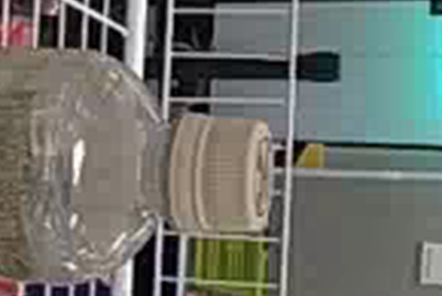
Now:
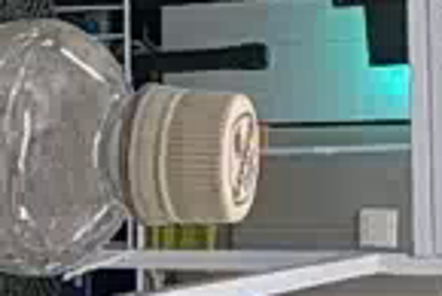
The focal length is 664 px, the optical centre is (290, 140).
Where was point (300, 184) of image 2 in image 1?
[363, 211]
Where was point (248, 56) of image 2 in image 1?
[316, 66]
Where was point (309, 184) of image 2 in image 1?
[366, 211]
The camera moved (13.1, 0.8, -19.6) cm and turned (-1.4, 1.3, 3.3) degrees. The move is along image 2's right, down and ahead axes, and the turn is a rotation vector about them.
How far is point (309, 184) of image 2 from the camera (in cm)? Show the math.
Match in image 1: (366, 211)
Lens distortion: small
Without the rotation = (366, 211) rotated by (1.4, -1.3, -3.3) degrees = (354, 190)
Shift in x = 354 − 309 = 45 px
Pixels from centre = 354 − 290 = 64 px
Depth = (focal length × move right − pixels from centre × move ahead) ÷ shift = (664 × 13.1 − 64 × (-19.6)) ÷ 45 = (8698.4 − (-1254.4)) ÷ 45 = 9952.8 ÷ 45 = 221.2 cm
